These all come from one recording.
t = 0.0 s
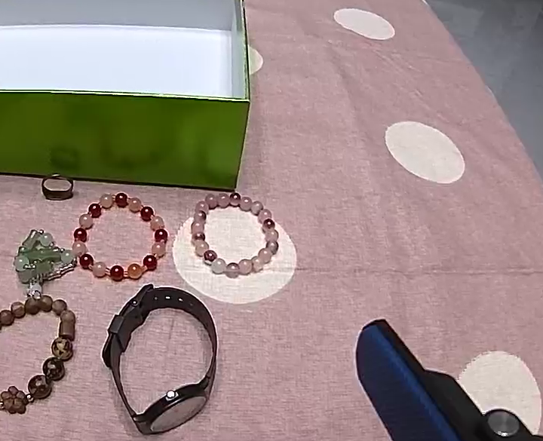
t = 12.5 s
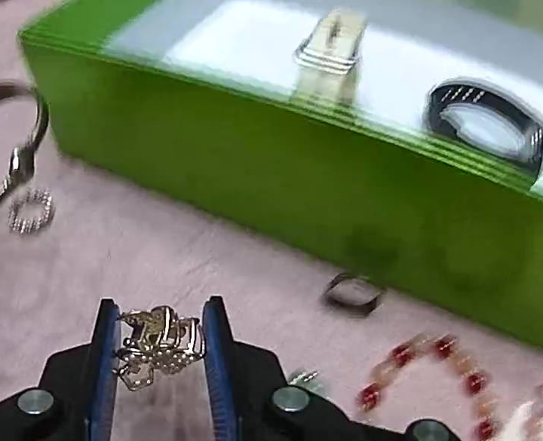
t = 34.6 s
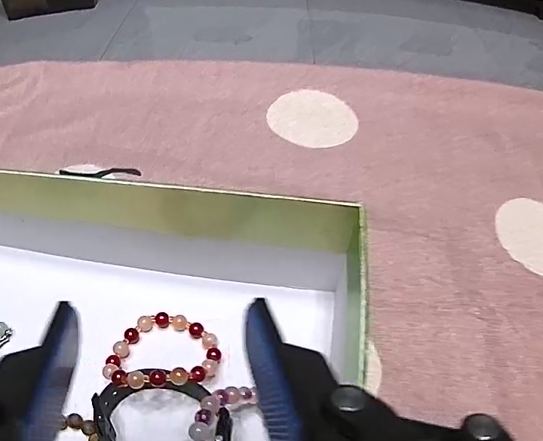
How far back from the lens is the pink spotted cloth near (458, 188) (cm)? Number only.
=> 31.9
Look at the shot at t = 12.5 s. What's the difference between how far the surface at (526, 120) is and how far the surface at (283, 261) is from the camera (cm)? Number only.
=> 3.4
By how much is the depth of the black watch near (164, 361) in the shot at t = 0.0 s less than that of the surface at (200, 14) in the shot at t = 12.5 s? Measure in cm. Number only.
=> 7.3
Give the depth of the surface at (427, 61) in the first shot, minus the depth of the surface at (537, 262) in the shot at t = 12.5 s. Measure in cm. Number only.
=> 31.8
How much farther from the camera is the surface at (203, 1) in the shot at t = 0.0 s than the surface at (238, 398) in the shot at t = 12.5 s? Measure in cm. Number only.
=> 30.6
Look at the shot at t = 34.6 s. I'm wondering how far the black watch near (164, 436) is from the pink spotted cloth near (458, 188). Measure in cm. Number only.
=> 25.2
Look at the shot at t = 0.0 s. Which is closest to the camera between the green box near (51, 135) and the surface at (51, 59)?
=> green box near (51, 135)
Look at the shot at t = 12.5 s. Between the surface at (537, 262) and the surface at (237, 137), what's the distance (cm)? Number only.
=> 11.1
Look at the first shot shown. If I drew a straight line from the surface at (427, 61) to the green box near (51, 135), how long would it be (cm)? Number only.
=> 38.0
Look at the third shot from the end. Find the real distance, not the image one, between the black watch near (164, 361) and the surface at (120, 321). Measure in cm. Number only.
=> 3.1
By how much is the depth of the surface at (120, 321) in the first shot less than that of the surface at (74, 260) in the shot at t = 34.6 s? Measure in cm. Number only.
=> 4.1
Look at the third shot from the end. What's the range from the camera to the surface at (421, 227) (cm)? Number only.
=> 31.1
